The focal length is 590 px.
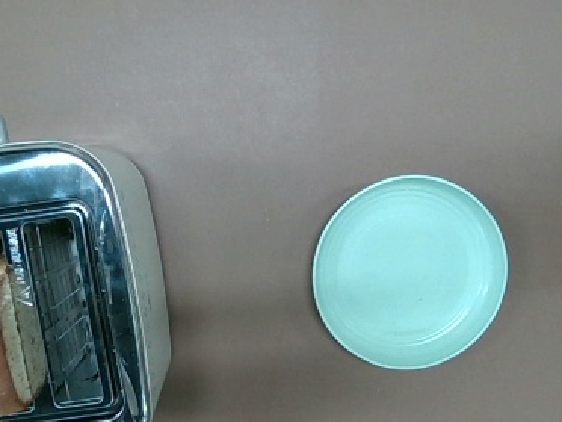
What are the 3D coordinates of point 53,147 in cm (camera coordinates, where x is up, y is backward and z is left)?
(4.4, -40.0, 15.8)

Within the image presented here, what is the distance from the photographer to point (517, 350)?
63.3cm

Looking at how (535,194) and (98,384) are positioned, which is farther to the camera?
(535,194)

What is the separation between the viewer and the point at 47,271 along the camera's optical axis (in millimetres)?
447

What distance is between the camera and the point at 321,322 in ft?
2.01

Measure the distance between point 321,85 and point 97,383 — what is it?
1.157 ft

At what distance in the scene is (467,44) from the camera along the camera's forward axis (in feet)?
1.99

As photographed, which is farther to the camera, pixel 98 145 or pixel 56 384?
pixel 98 145

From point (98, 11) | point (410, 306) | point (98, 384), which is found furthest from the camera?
point (410, 306)

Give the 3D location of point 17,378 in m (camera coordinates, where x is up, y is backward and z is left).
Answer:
(-0.113, -0.378, 0.179)

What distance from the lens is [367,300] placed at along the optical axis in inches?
23.96

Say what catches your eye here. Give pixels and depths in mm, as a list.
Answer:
- toaster [130,274]: 415 mm

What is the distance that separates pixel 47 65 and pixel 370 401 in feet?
1.57

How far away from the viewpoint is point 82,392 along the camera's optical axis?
42.2 centimetres

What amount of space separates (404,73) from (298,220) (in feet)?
0.59

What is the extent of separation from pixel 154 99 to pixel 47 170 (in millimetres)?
204

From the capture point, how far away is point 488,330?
24.74 inches

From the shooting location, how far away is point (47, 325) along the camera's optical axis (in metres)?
0.43
